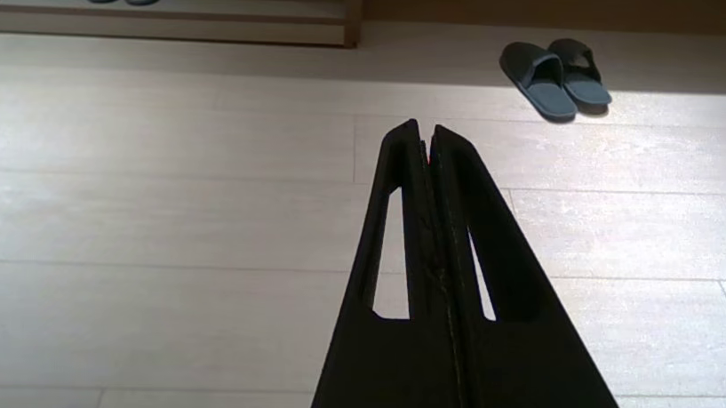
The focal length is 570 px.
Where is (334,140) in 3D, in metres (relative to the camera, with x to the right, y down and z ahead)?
(-0.055, -0.125, 1.117)

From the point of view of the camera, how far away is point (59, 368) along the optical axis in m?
0.78

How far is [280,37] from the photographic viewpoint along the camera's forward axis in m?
1.32

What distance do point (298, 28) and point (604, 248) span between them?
0.81 m

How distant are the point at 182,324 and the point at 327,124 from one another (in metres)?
0.49

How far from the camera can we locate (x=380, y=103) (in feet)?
3.94

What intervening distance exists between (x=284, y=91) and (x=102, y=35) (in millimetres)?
476

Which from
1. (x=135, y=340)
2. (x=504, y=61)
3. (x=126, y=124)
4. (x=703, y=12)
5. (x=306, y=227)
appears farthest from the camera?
(x=703, y=12)

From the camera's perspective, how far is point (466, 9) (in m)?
1.48

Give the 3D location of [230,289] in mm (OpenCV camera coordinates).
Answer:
(-198, 126, 877)

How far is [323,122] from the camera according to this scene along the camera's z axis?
3.786 ft

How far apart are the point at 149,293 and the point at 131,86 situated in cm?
53.4

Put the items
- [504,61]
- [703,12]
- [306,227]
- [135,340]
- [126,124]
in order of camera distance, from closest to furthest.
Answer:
[135,340], [306,227], [126,124], [504,61], [703,12]

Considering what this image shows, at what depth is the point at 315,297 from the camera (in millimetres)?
873

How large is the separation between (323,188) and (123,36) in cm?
67.3

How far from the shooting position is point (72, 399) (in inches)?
29.72

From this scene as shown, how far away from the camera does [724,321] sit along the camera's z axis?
867 mm

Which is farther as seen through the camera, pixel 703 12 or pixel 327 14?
pixel 703 12

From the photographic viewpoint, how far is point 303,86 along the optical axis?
1.23 m

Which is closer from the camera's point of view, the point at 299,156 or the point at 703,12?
the point at 299,156

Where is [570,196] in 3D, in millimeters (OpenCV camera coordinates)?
(380, -14, 1040)

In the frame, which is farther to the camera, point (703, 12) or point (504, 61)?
point (703, 12)

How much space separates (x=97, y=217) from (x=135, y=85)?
369mm
